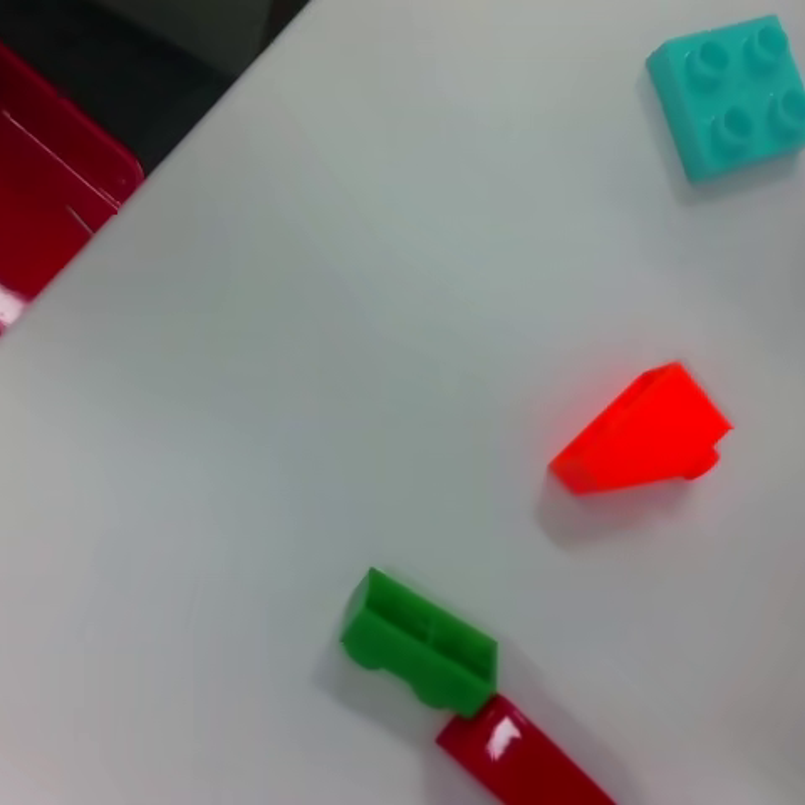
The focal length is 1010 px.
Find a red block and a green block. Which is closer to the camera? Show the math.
Red block: pixel (659, 431), depth ≈ 21.5 cm
Green block: pixel (403, 636), depth ≈ 19.5 cm
Comparison: 19.5 < 21.5
Closer to the camera: green block
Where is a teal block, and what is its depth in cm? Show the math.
Position in the image: (738, 108)
Edges: (667, 119), (798, 72)
Apparent size = √((798 − 667)² + (119 − 72)²) = 139 px
True size ≈ 3.3 cm
Depth = focal length × true size ÷ apparent size = 1010 × 3.3 ÷ 139 = 24.0 cm
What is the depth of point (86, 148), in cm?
66.6
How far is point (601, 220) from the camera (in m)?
0.23
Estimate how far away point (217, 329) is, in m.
0.21
